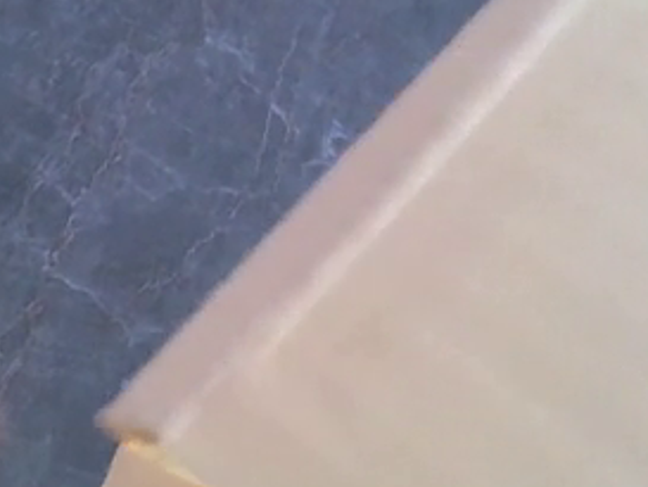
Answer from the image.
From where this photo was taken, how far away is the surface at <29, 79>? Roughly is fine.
15 in.
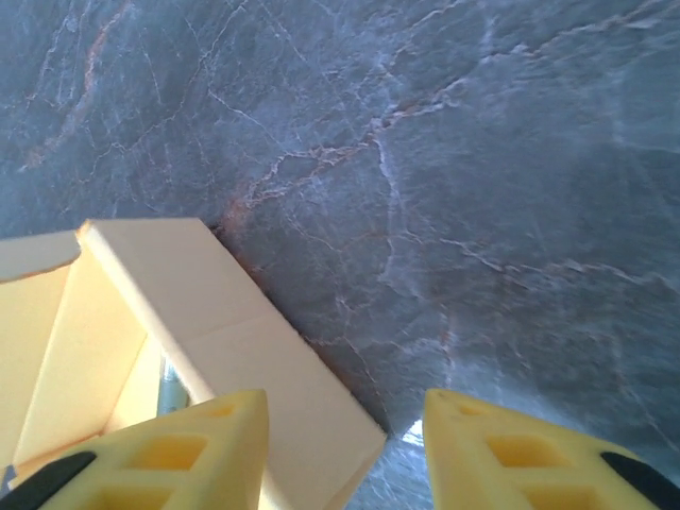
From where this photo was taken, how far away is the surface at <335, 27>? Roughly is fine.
5 in.
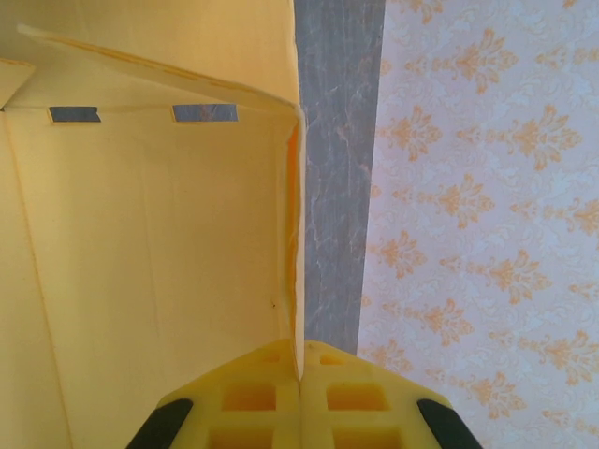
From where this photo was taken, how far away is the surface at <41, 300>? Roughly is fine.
5 in.
